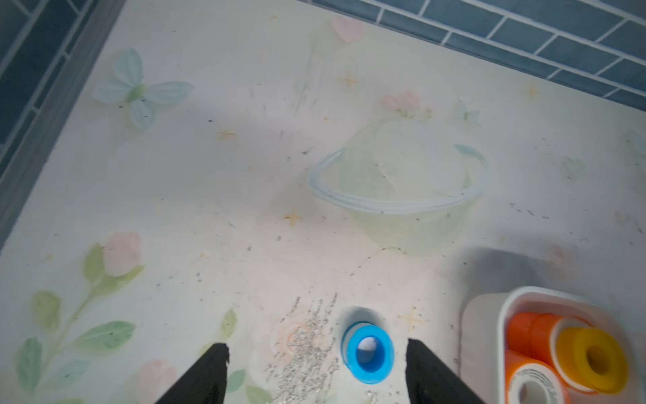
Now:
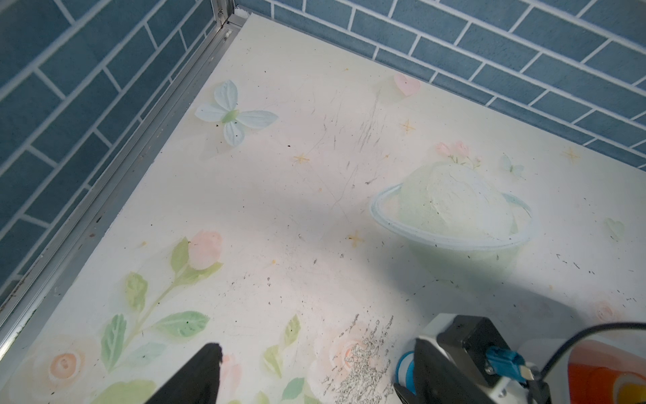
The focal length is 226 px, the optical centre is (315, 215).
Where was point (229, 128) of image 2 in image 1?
[136, 108]
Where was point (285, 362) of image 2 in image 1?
hidden
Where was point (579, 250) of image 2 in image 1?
[534, 195]
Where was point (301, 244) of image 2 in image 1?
[232, 232]
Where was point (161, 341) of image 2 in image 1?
[85, 357]
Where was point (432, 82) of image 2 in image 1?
[379, 22]
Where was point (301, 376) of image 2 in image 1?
[241, 368]
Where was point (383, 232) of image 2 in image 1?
[324, 206]
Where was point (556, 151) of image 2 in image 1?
[516, 89]
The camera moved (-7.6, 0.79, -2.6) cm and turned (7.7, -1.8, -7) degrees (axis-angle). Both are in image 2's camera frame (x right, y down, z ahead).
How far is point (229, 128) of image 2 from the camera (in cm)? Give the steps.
In image 1: (136, 108)
Lens distortion: small
Corrected for the turn = (136, 108) rotated by (-7.7, 1.8, 7) degrees = (168, 126)
Disparity in x = 168 - 229 = -61 px
Pixels from centre = 168 - 315 = -147 px
Depth = (focal length * move right - pixels from centre * move ahead) / disparity = (226 * (-7.6) - (-147) * (-2.6)) / (-61) = (-1717.6 - 382.2) / (-61) = -2099.8 / (-61) = 34.4 cm
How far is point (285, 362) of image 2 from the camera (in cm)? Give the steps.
In image 1: hidden, so can't triangulate
Depth by eye ~ 25.0 cm
